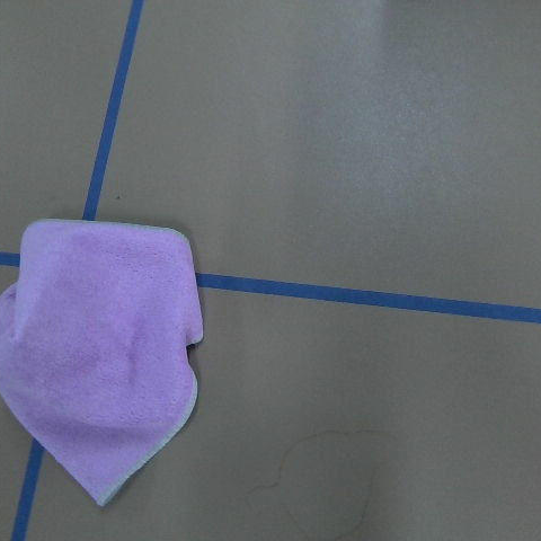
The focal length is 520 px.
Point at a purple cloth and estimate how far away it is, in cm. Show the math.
Pixel: (97, 321)
Opposite edges: (80, 484), (106, 224)
Size in pixels = sqrt((106 - 80)^2 + (484 - 224)^2) = 261 px
Actual size: about 17.5 cm
Depth = focal length * actual size / size in pixels = 520 * 17.5 / 261 = 34.9 cm
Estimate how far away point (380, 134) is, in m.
0.390
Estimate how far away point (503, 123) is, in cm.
38.2
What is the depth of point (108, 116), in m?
0.416
